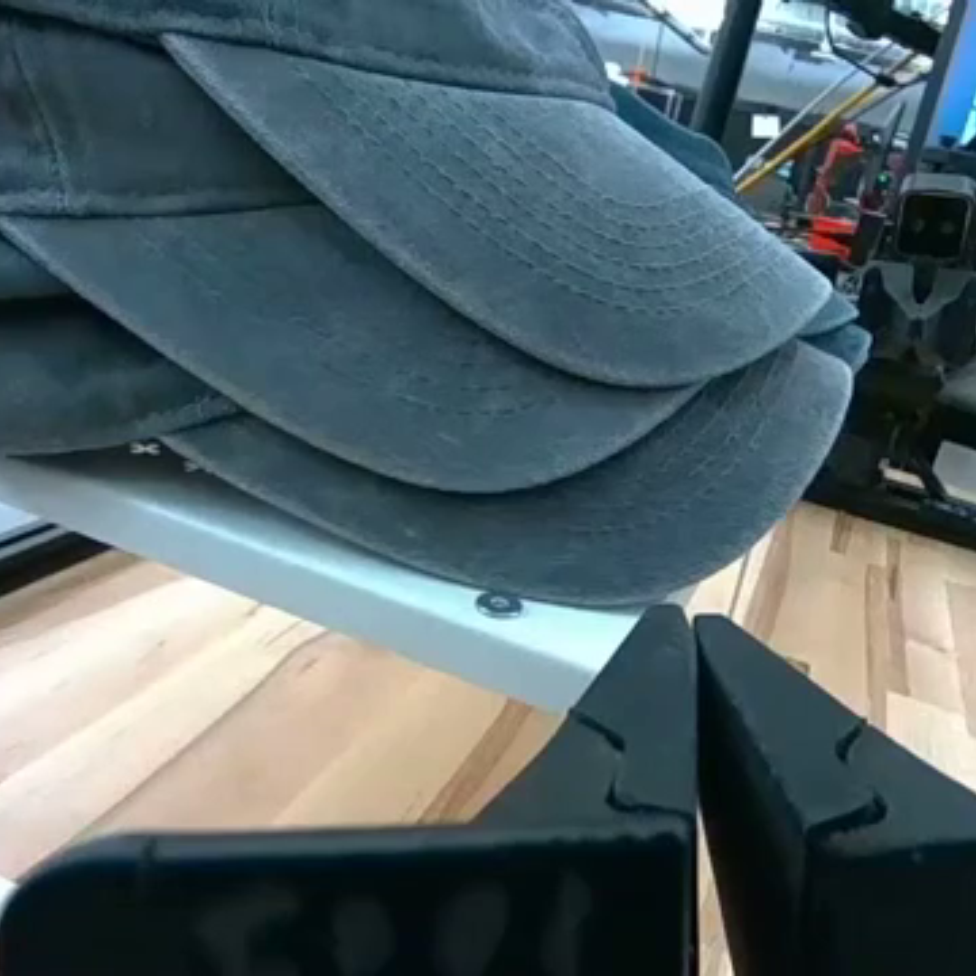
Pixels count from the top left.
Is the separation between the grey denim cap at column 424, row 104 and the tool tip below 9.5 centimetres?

No

